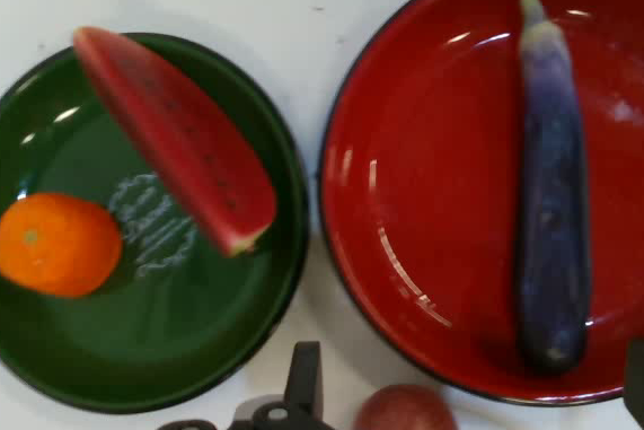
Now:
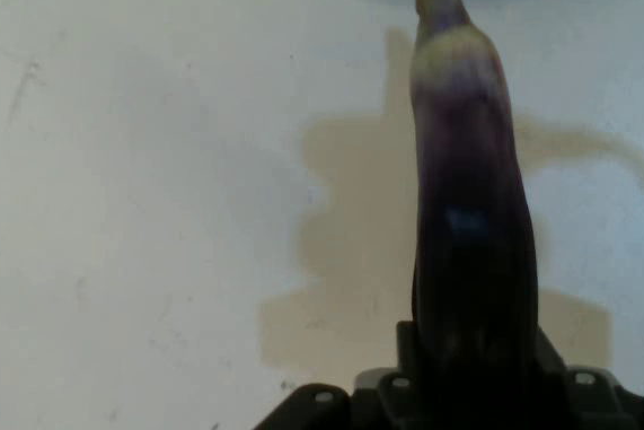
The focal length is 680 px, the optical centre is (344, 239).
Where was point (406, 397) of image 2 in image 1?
on the gripper
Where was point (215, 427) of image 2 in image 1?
out of view
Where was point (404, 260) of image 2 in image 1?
out of view
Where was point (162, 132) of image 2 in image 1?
out of view
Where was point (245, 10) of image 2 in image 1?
out of view
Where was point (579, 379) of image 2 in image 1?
on the gripper
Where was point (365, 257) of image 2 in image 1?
out of view
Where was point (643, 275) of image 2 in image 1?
out of view
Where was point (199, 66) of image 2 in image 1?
out of view
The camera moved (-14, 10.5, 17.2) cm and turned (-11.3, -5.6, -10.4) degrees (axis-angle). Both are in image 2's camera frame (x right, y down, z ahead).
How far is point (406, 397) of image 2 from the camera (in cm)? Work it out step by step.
Same point in image 1: it moves with the camera, so can't triangulate
Depth ≈ 13.2 cm
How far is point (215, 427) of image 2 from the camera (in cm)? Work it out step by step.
Same point in image 1: out of view, so can't triangulate
Depth ≈ 31.9 cm
